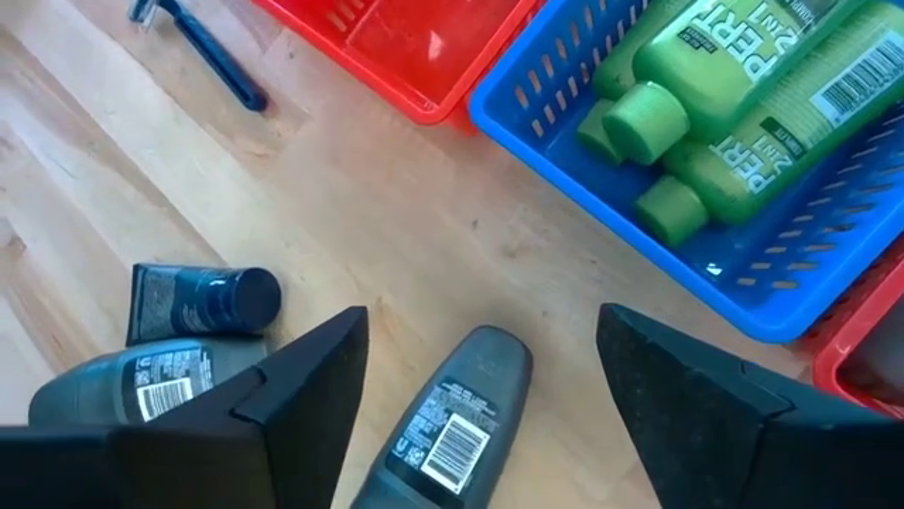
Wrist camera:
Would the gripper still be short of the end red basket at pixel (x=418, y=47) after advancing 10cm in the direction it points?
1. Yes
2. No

1. Yes

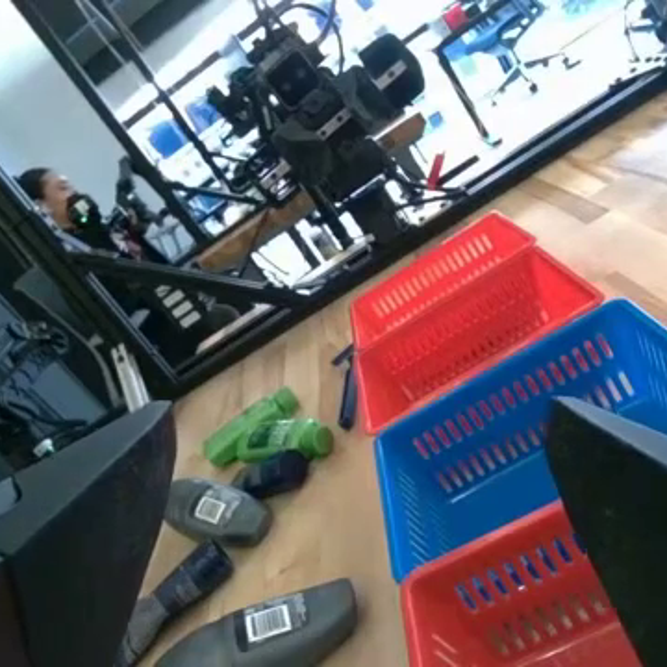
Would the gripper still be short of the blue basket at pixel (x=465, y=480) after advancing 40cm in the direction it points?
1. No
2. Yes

1. No

